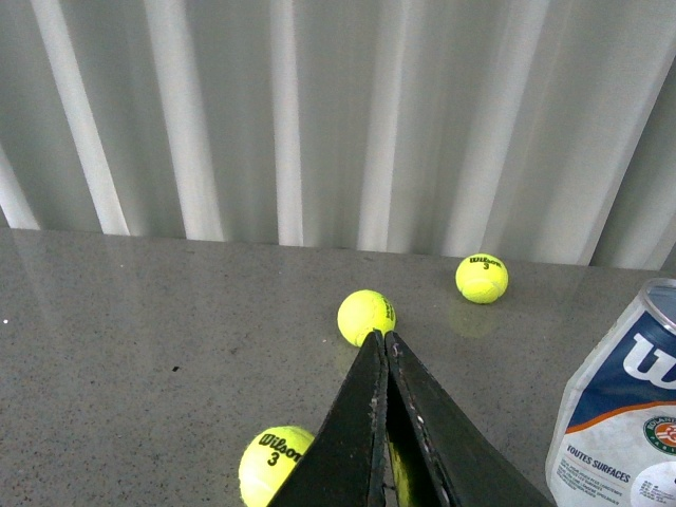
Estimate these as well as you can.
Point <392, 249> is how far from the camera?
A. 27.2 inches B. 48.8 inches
A
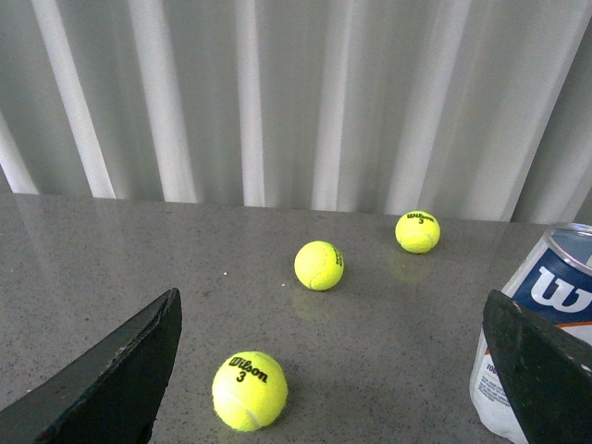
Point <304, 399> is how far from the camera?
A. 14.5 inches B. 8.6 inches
A
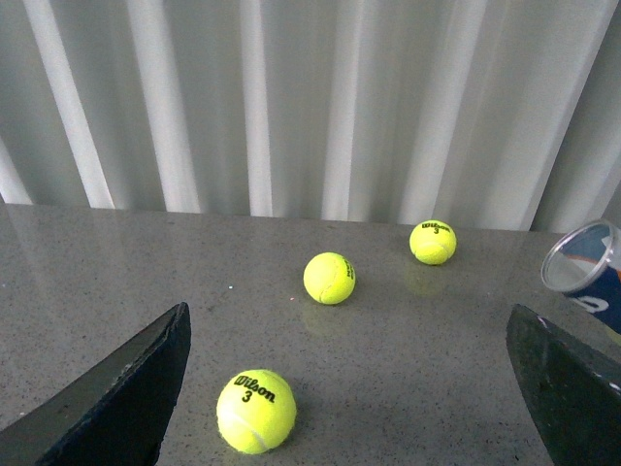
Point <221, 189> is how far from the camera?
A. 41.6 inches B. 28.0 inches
B
